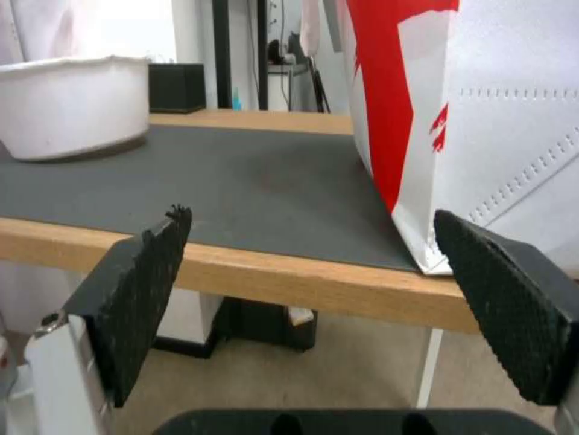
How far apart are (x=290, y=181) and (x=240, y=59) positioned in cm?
109.3

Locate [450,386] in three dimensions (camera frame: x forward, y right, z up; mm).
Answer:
(1109, 593, -480)

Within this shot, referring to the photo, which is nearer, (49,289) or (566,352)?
(566,352)

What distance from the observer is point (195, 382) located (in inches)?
44.36

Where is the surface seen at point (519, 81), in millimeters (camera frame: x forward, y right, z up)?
(191, 147, 66)

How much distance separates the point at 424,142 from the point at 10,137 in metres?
0.533

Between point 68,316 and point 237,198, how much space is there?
0.893ft

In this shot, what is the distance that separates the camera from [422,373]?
3.055 ft

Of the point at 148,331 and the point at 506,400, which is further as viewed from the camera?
the point at 506,400

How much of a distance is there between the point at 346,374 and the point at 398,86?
1.088 meters

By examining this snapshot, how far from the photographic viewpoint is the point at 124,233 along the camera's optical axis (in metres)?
0.277

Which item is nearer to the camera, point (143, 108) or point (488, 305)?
point (488, 305)

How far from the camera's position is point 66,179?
38.4 cm

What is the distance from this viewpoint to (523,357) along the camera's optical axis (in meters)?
0.083

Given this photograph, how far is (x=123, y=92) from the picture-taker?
1.427ft

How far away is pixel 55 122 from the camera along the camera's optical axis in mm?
395

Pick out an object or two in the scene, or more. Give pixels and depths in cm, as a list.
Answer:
- bag (482, 121): 19.9 cm
- bowl (72, 105): 38.6 cm

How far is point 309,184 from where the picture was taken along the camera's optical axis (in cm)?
38.1
